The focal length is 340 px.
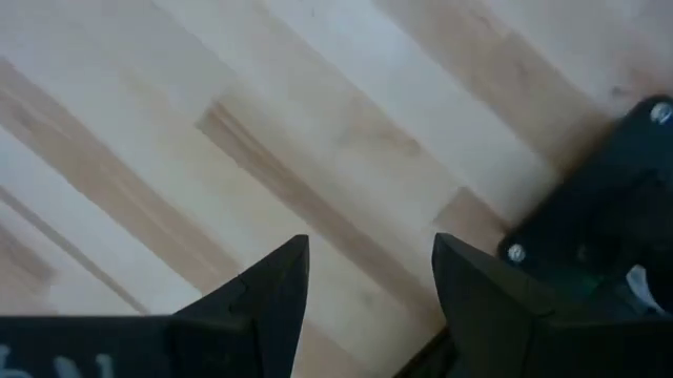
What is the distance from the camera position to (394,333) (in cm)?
24.8

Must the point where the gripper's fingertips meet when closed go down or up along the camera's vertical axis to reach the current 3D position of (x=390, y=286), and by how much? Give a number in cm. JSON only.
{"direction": "down", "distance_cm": 4.9}

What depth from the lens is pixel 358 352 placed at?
0.252m

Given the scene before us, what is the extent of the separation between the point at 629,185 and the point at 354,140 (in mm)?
161

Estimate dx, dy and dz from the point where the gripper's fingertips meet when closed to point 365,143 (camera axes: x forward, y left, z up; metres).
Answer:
(0.118, -0.007, 0.049)

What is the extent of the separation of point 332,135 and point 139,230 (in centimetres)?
15.3

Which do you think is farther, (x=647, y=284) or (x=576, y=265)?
(x=576, y=265)

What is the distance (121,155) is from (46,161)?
5.5cm

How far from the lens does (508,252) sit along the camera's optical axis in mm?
208

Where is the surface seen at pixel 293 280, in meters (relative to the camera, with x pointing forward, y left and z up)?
(0.086, 0.011, -0.023)

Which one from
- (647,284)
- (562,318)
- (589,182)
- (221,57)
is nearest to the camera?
(562,318)

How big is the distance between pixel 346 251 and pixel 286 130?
9.1 cm

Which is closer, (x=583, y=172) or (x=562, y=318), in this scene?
(x=562, y=318)

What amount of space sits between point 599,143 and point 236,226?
0.805 feet

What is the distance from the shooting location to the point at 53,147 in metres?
0.239

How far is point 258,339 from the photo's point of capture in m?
0.063

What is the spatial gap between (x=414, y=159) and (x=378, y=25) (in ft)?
0.285

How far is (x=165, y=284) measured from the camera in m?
0.251

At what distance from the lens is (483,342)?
75 millimetres

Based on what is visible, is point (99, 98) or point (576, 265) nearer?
point (576, 265)

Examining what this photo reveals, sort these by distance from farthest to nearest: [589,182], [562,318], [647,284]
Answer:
[589,182] > [647,284] > [562,318]

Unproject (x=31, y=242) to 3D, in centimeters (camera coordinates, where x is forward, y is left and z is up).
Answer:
(25.1, 22.5, -3.8)

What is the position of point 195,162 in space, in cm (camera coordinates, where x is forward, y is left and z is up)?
(23.6, 9.7, 1.9)

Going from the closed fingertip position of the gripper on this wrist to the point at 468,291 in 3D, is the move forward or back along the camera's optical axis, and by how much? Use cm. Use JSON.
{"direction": "back", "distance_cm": 2.8}

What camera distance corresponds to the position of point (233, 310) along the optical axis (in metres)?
0.062

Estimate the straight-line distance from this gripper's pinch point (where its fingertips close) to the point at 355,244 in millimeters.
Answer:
131

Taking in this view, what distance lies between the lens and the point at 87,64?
22.8 centimetres
